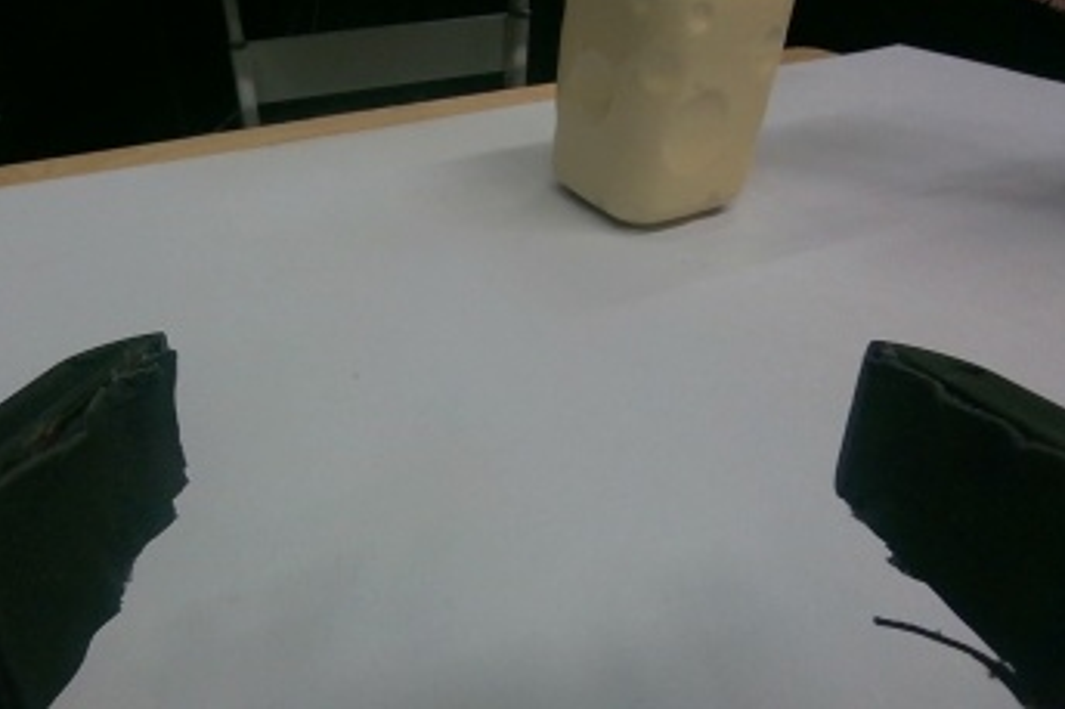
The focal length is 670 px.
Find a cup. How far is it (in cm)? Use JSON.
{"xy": [664, 94], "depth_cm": 29.3}
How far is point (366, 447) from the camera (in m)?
0.220
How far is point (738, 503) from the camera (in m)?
0.200
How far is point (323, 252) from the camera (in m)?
0.323
